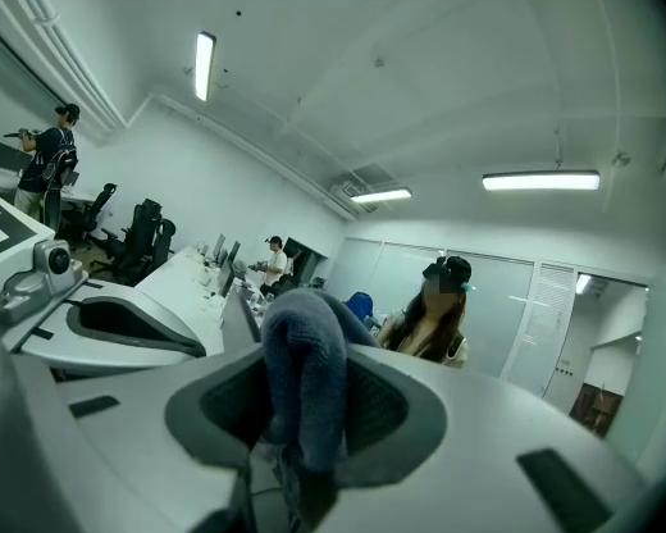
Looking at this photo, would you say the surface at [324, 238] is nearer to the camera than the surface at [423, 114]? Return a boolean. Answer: false
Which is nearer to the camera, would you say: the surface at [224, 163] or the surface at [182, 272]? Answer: The surface at [182, 272] is the nearer one.
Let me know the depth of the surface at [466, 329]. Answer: The depth is 2.07 m.
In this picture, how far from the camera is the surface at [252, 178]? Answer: 3.25 m.
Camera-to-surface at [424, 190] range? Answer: Approximately 3.23 m.
